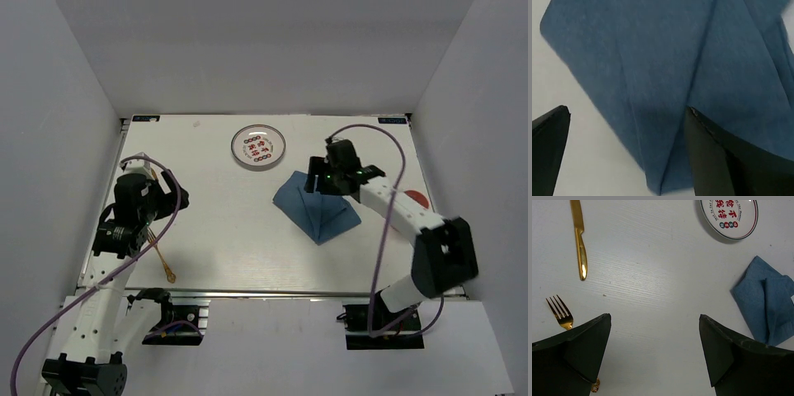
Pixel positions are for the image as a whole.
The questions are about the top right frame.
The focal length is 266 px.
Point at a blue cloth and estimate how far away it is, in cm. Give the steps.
Location: (644, 32)
Edge pixels: (570, 70), (784, 25)
Apparent span = √((784 - 570)² + (70 - 25)²) = 219 px
Physical span ≈ 19.5 cm
Depth = focal length × physical span / apparent span = 266 × 19.5 / 219 = 23.7 cm
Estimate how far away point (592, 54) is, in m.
0.24
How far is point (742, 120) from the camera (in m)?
0.23
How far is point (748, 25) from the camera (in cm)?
20.9
